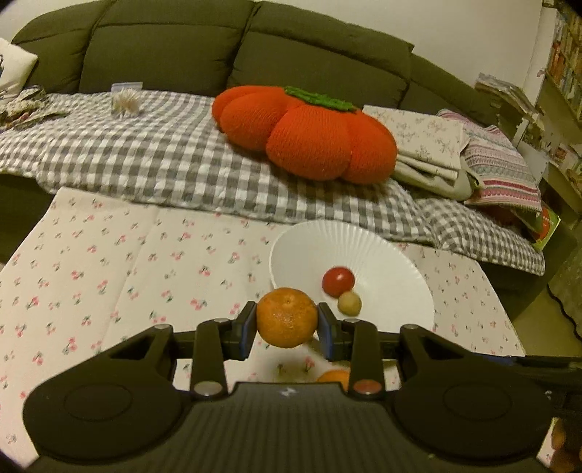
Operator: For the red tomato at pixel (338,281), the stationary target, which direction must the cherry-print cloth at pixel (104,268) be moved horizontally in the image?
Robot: right
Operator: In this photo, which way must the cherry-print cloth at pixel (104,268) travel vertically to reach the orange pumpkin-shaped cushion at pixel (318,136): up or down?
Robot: up
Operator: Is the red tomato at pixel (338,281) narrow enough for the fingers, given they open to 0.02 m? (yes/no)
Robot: no
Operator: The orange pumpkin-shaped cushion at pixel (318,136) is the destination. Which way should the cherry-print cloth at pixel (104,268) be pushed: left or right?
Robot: right
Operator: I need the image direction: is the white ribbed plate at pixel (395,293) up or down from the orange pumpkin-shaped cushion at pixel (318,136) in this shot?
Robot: down
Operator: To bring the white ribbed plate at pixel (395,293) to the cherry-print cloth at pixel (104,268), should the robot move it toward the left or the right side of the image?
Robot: left
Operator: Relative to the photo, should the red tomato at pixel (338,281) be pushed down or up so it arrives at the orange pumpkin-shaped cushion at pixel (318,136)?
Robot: up
